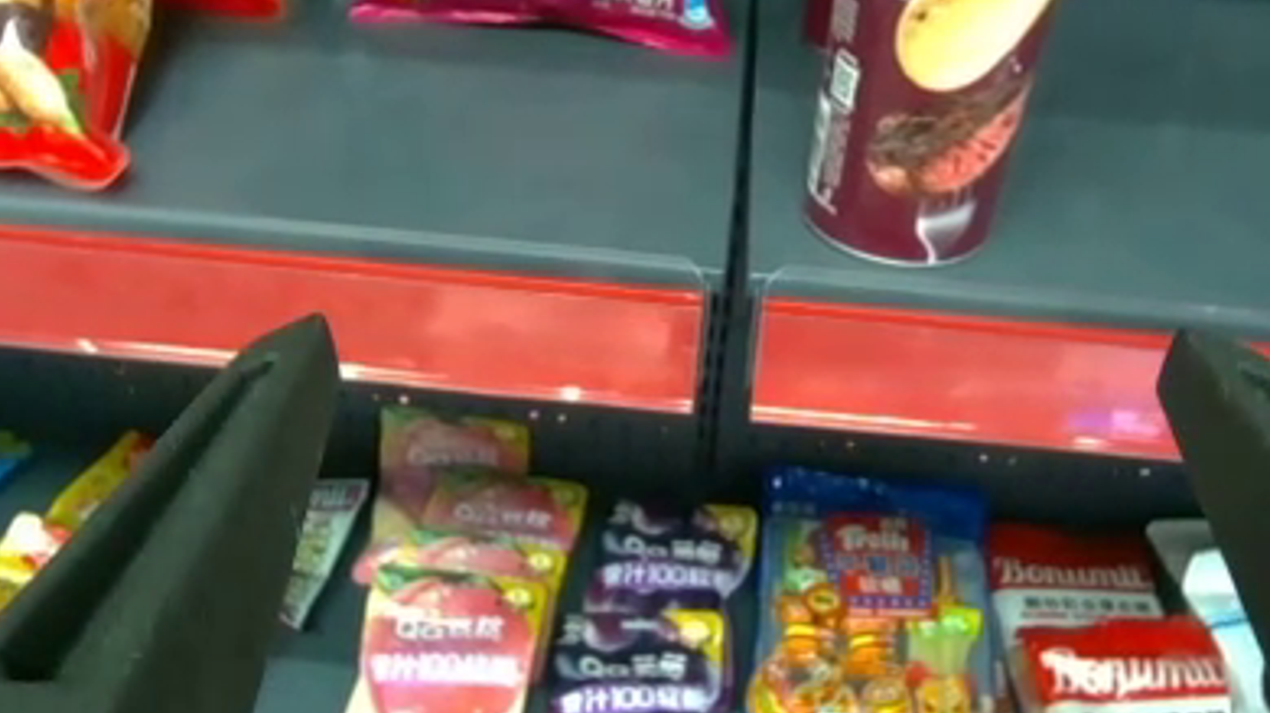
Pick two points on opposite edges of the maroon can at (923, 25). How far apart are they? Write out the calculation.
Physical size ≈ 6.3 cm
Edge pixels: (831, 18), (1045, 36)
Size in pixels = sqrt((1045 - 831)^2 + (36 - 18)^2) = 215 px
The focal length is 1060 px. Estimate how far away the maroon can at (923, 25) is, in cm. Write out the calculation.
Distance = focal length * physical size / size in pixels = 1060 * 6.3 / 215 = 31.1 cm
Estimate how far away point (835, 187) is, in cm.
34.5
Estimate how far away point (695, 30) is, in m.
0.457
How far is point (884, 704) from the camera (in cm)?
64.7
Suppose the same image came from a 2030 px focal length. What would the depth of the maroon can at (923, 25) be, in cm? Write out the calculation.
Distance = focal length * physical size / size in pixels = 2030 * 6.3 / 215 = 59.5 cm
